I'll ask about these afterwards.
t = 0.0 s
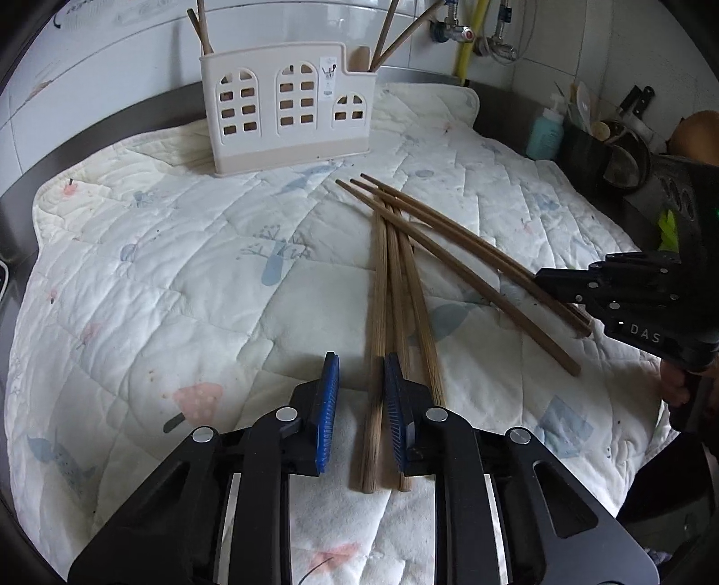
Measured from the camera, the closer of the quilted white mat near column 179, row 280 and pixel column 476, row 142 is the quilted white mat near column 179, row 280.
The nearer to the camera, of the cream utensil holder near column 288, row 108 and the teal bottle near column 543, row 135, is the cream utensil holder.
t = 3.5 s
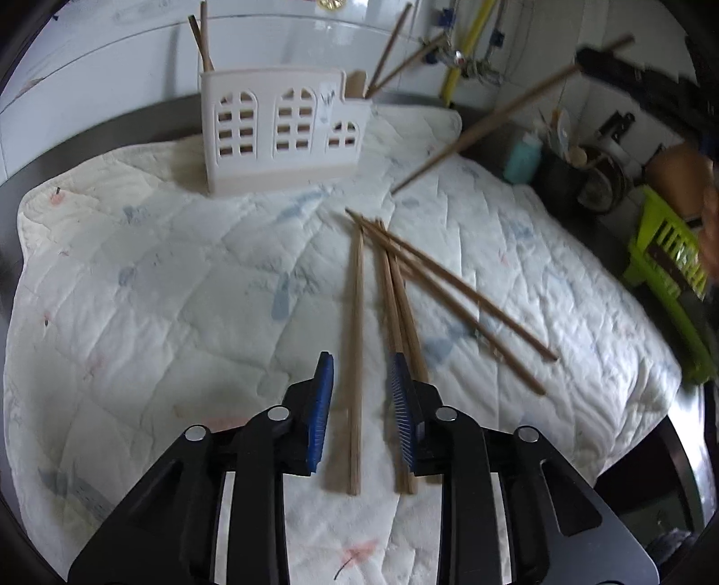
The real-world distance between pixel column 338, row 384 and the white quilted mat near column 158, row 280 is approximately 6.4 inches.
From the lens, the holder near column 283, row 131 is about 9.7 inches away.
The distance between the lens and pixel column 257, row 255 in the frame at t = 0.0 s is 7.0 inches.
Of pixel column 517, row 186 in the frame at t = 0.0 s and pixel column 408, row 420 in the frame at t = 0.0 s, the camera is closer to pixel column 408, row 420 in the frame at t = 0.0 s.
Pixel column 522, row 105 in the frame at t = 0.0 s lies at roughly 18.3 inches from the camera.
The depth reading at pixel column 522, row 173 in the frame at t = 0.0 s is 13.1 inches.
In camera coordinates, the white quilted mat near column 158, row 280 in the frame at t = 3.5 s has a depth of 6.9 inches.
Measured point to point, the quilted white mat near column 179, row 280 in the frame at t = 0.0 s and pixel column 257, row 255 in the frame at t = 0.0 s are 2.3 inches apart.
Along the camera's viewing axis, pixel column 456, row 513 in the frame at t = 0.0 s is 1.7 inches out.
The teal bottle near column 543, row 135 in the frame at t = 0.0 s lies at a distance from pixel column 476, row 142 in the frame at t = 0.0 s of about 6.3 inches.
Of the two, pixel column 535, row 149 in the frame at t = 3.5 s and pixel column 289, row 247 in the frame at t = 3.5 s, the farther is pixel column 535, row 149 in the frame at t = 3.5 s.
